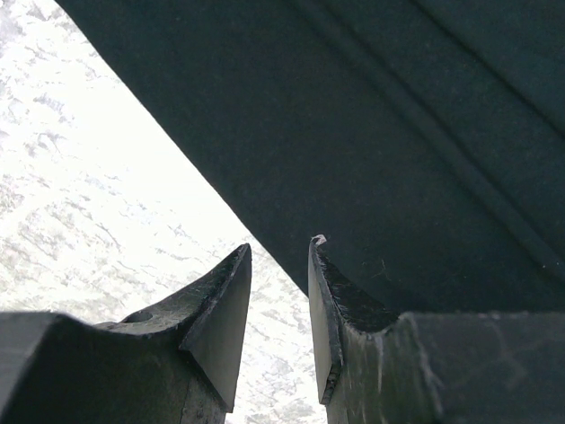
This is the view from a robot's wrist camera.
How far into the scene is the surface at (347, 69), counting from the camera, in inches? 8.6 in.
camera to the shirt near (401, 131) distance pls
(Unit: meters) 0.215 m.
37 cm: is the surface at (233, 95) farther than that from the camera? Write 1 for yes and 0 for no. 0
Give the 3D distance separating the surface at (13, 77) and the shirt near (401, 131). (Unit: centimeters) 29.7 cm.
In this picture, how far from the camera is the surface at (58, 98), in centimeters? 27.1 cm.
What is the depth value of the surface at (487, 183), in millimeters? 206 mm.
